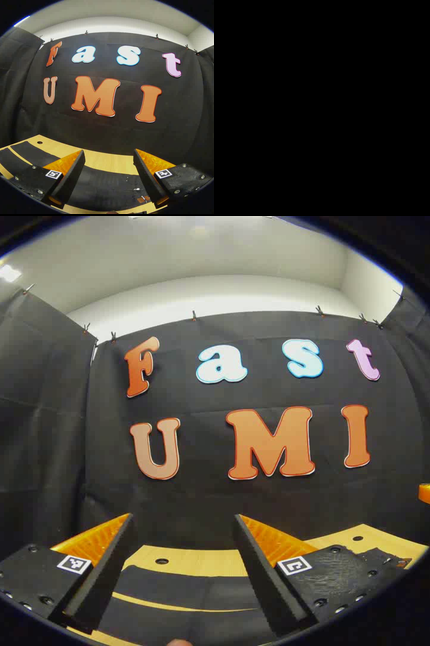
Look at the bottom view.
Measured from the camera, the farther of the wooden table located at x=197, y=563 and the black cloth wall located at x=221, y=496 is the black cloth wall.
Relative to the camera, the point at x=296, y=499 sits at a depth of 0.731 m.
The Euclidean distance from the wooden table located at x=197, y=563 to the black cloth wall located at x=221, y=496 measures 0.353 m.
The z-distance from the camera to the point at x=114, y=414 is 0.922 m.
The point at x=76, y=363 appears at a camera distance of 0.830 m.
